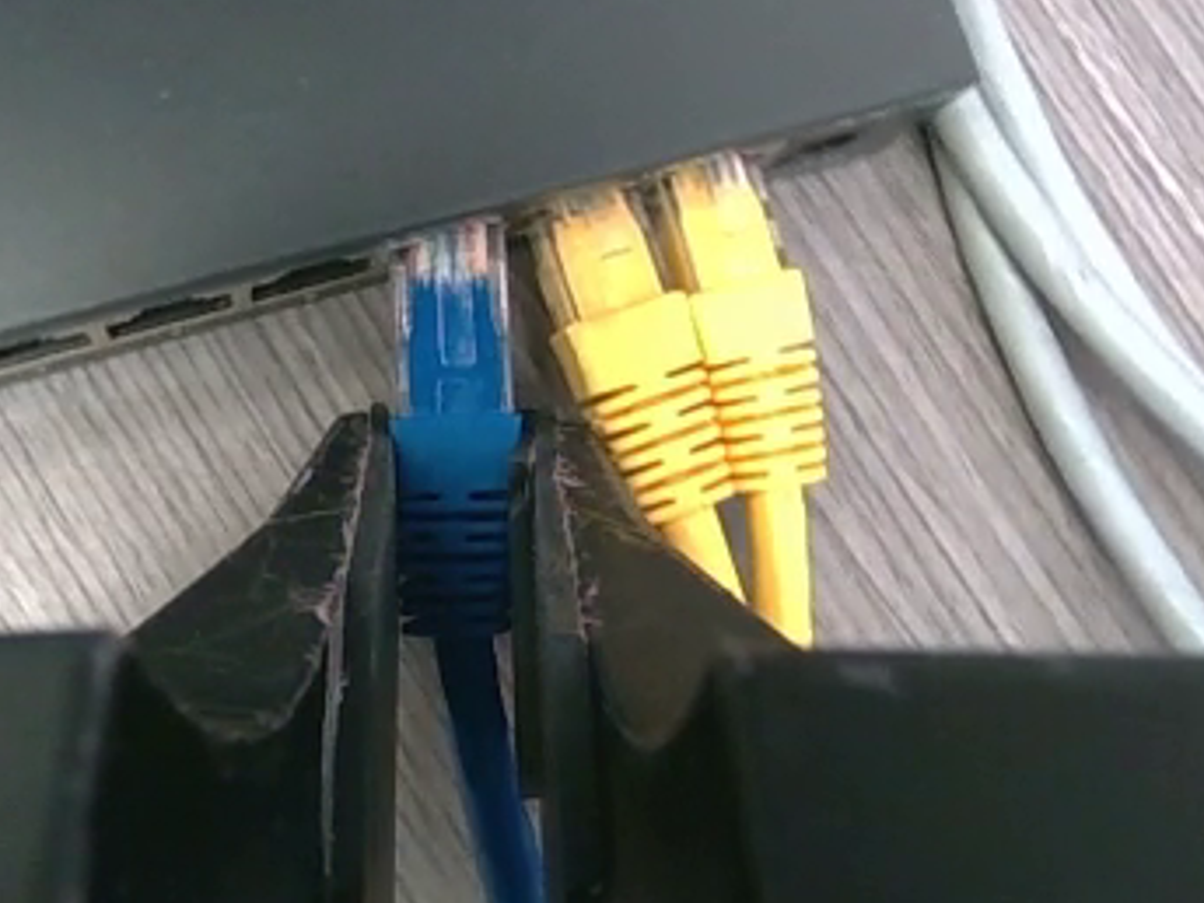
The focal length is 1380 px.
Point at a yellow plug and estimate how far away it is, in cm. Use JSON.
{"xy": [628, 355], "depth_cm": 14.0}
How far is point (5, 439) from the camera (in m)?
0.147
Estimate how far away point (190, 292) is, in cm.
12.8
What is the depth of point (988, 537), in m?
0.164
